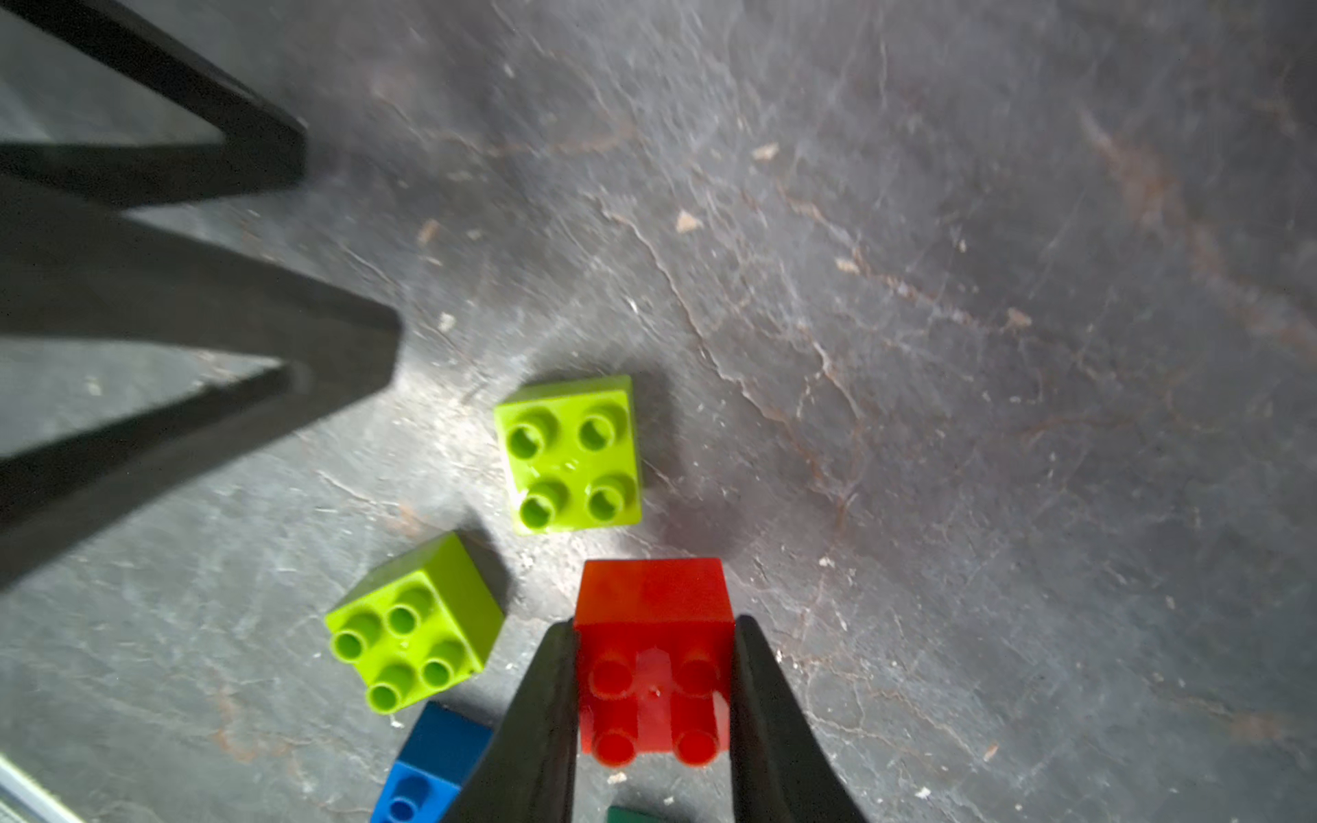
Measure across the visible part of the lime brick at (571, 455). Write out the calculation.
Real size ≈ 3.1 cm
Edge pixels: (506, 462), (636, 449)
Size in pixels = √((636 - 506)² + (462 - 449)²) = 131 px
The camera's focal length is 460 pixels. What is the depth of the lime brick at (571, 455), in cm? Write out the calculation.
Depth = focal length · real size / size in pixels = 460 · 3.1 / 131 = 10.9 cm
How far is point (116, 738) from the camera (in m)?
0.153
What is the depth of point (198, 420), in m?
0.067
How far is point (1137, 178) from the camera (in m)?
0.113
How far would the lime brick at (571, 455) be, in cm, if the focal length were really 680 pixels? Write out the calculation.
Depth = focal length · real size / size in pixels = 680 · 3.1 / 131 = 16.1 cm
